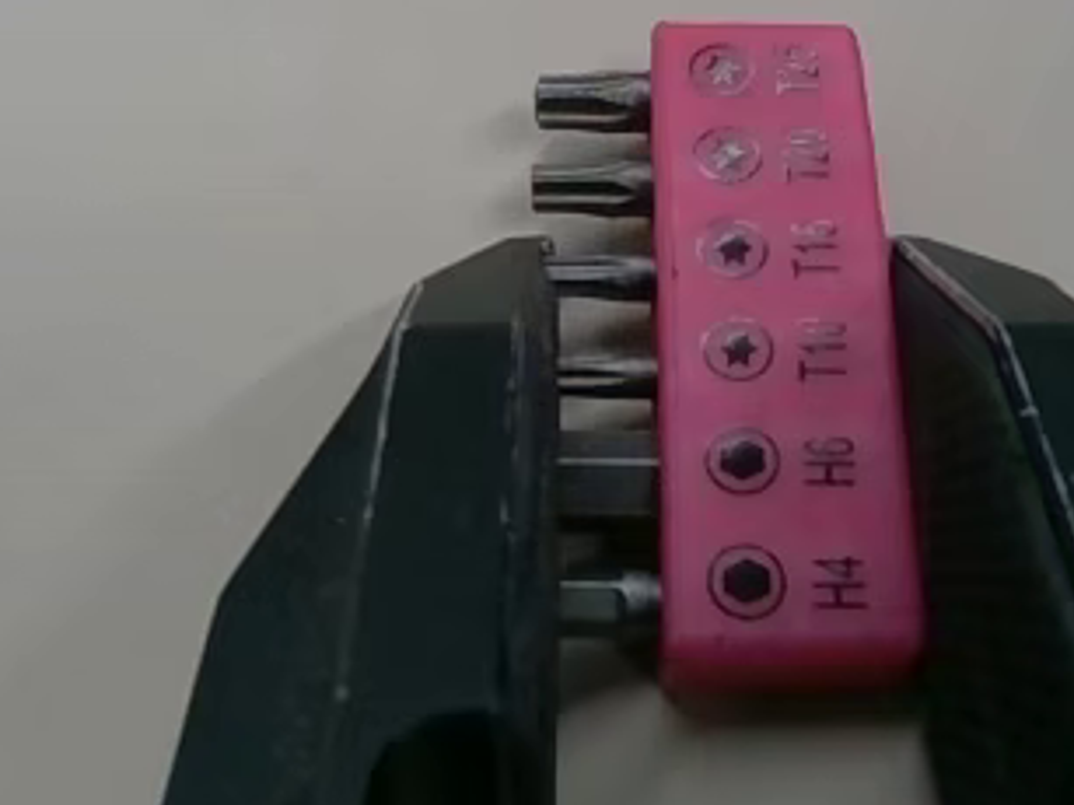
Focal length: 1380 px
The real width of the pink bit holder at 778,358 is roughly 0.6 inches.
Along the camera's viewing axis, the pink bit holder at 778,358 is 3.5 inches out.
